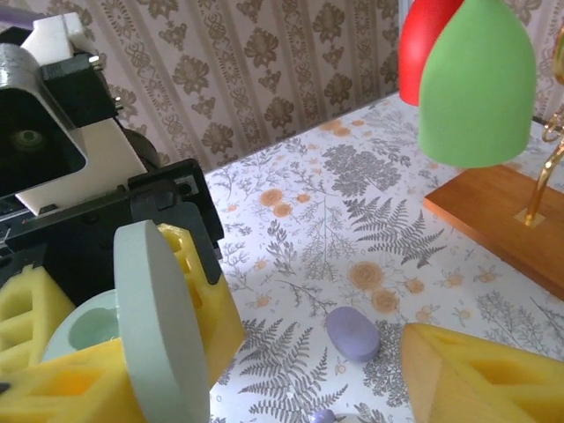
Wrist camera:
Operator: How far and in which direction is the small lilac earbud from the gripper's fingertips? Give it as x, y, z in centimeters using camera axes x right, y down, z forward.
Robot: (6.8, 8.7, 25.2)
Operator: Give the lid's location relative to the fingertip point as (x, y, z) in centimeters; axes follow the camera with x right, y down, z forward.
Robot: (-2.7, -1.2, -2.3)
